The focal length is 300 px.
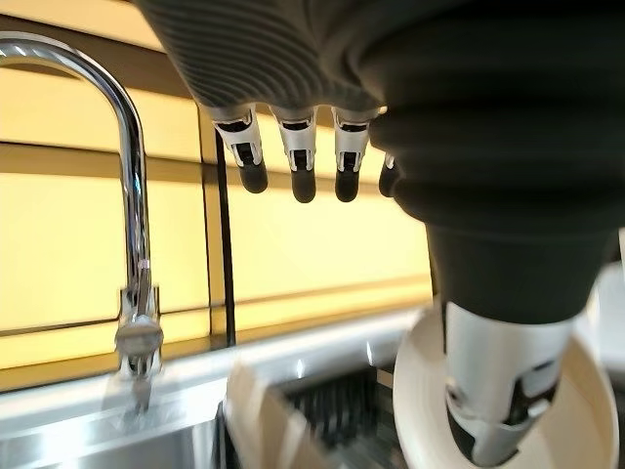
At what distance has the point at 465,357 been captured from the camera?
0.06 m

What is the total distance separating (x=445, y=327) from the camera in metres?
0.07

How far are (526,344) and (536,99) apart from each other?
0.04 meters

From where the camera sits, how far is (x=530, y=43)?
0.03 m

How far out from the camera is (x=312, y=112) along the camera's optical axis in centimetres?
10.2

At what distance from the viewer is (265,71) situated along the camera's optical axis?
0.07m

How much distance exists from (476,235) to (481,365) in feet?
0.10

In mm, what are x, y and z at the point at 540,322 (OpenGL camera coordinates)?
(38, -12, -52)

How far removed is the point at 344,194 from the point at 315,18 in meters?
0.12

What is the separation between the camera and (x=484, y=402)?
6.5cm

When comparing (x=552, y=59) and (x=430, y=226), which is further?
(x=430, y=226)

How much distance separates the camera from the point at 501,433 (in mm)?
71

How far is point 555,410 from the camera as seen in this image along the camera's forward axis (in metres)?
0.21

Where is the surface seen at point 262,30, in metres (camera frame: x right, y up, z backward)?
(-0.010, 0.039, -0.053)

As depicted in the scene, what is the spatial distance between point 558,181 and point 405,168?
0.02m

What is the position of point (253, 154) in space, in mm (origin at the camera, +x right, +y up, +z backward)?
(-31, 46, -143)

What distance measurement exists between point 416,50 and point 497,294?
40 millimetres

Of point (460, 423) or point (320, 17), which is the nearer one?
point (320, 17)

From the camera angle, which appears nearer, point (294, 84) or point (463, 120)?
point (463, 120)

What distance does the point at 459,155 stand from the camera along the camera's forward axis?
0.147 feet
